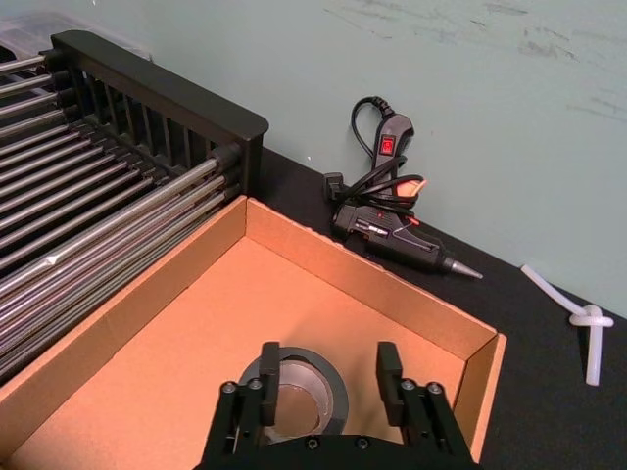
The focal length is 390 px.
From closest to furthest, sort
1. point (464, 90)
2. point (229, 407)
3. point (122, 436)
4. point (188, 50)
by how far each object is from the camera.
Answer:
point (229, 407) → point (122, 436) → point (464, 90) → point (188, 50)

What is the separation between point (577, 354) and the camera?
0.922ft

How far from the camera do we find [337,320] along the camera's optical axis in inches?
10.65

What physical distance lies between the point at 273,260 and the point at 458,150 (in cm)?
16.8

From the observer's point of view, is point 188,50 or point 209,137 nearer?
point 209,137

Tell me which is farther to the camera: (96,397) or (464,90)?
(464,90)

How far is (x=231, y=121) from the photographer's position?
267mm

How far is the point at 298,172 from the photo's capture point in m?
0.39

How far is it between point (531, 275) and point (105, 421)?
1.070 ft

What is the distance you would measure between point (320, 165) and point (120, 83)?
18.7cm

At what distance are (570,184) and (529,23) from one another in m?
0.11

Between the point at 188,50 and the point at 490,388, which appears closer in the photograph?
the point at 490,388

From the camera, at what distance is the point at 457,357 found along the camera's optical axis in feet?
0.87

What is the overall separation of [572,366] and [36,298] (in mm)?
335

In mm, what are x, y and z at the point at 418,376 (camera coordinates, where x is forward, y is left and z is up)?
(251, -67, -89)

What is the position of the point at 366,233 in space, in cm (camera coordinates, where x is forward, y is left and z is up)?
(31.0, -4.1, 0.6)

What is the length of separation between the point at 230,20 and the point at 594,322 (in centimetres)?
38.5

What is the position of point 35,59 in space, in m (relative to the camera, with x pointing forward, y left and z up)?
(0.311, 0.228, 0.148)

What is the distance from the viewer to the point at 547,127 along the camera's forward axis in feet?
0.85

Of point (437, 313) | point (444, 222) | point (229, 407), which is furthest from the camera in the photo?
point (444, 222)

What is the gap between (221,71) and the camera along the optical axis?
38.2 centimetres

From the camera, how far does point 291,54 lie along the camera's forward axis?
0.33m

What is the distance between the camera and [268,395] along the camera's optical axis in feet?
0.51
